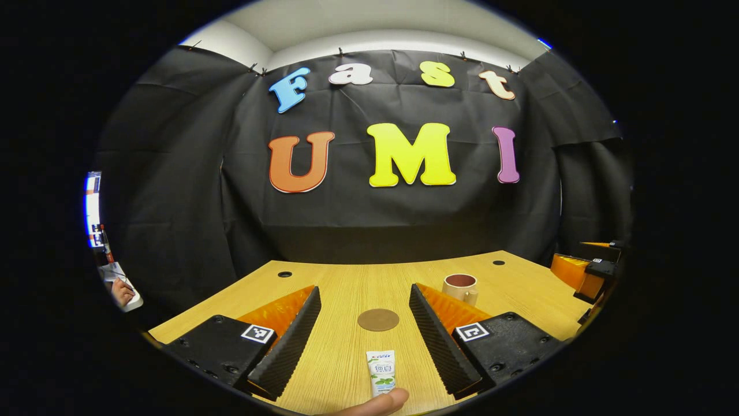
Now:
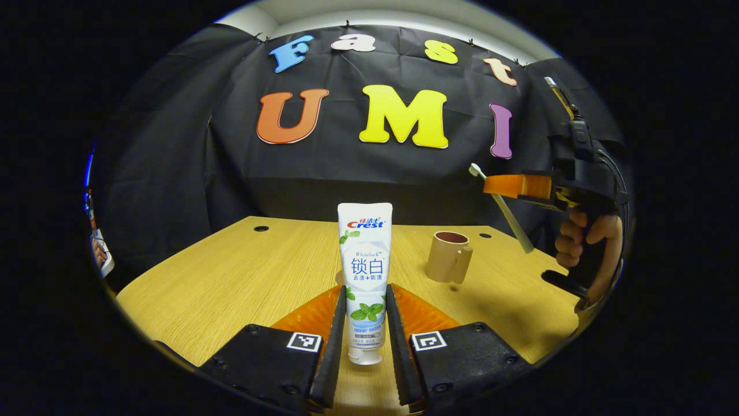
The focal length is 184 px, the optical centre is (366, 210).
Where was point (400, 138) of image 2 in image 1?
[409, 180]
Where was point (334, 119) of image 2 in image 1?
[343, 164]
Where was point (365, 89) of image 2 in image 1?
[369, 129]
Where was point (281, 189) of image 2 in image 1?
[300, 235]
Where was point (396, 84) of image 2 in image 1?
[398, 120]
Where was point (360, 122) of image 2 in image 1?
[369, 166]
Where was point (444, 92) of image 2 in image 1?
[446, 123]
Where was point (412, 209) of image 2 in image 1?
[427, 247]
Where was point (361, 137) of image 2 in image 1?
[371, 183]
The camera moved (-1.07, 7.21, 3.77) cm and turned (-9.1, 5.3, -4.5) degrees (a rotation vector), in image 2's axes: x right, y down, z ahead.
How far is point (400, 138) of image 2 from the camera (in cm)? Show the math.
In image 1: (409, 180)
Lens distortion: too large to triangulate
Estimated depth: about 63.6 cm
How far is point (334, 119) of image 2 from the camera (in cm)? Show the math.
In image 1: (343, 164)
Lens distortion: too large to triangulate
Estimated depth: about 60.8 cm
